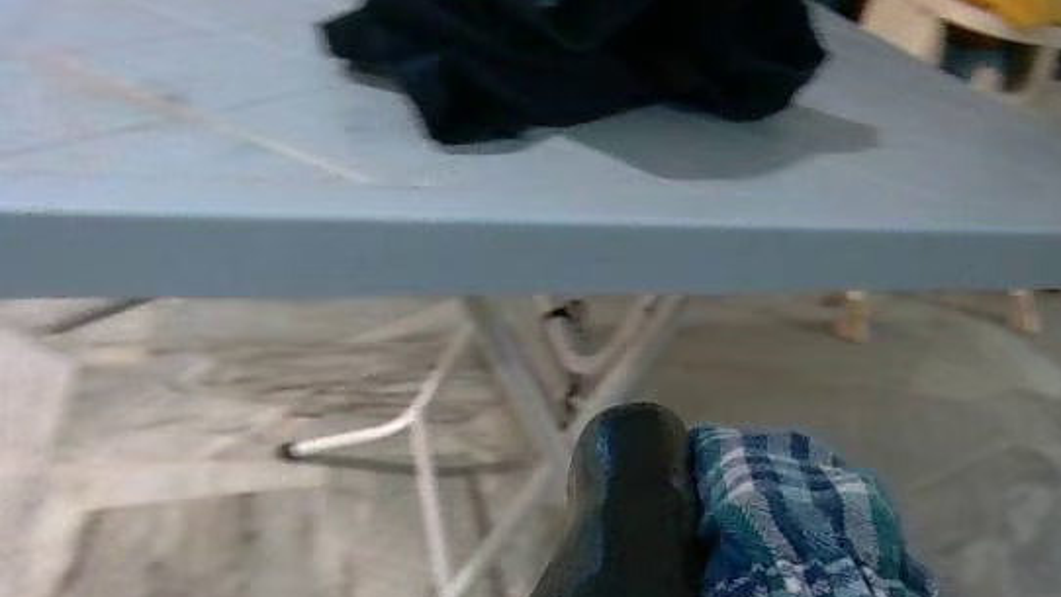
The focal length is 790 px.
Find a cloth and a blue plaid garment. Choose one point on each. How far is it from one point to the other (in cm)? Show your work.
Cloth: pixel (562, 32), depth ≈ 41.4 cm
Blue plaid garment: pixel (797, 582), depth ≈ 6.5 cm
Offset across the image ≈ 21.6 cm
Depth offset = 41.4 - 6.5 = 34.9 cm
Straight-line distance = sqrt(offset across the image^2 + depth offset^2) = sqrt(21.6^2 + 34.9^2) = 41.0 cm
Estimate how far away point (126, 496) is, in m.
1.05
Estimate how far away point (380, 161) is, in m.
0.40
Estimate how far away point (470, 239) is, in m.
0.37
